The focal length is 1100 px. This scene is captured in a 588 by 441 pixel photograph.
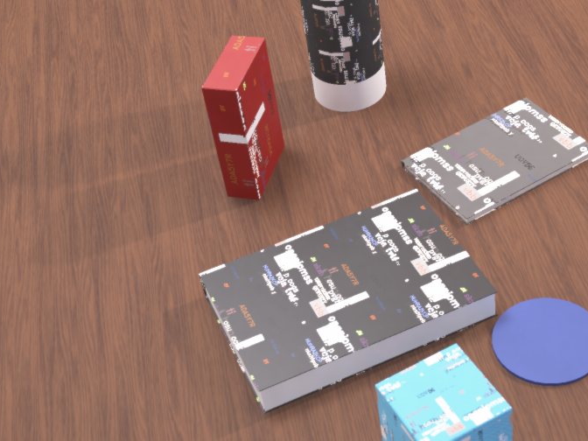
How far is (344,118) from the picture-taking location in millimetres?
1308

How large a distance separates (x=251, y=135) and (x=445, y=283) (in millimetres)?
273

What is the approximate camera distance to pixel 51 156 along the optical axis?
1.332m

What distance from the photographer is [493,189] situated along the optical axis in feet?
3.844

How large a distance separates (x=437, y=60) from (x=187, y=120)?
1.042 feet

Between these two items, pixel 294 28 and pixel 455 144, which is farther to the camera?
pixel 294 28

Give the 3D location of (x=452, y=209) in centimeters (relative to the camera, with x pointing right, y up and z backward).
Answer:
(16.9, 1.2, -117.0)

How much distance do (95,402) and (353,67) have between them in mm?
489

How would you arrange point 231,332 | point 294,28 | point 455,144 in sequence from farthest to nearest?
1. point 294,28
2. point 455,144
3. point 231,332

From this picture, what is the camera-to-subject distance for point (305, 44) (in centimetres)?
142.9

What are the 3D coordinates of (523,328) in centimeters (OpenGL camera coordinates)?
(21.6, -10.2, -103.8)

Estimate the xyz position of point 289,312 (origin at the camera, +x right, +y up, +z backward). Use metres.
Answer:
(-0.005, -0.088, -1.052)

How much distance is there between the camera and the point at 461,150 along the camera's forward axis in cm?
122.3

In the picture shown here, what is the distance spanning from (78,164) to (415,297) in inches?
18.84

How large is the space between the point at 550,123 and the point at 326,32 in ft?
0.890

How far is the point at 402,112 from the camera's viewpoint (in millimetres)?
1301

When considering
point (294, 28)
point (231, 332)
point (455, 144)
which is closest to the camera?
point (231, 332)

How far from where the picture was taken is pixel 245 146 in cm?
117.1

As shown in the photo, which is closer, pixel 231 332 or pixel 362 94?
pixel 231 332

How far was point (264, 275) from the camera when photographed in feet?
3.584

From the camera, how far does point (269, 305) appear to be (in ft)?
3.484

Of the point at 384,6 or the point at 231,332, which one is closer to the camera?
the point at 231,332

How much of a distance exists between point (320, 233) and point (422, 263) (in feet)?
0.373
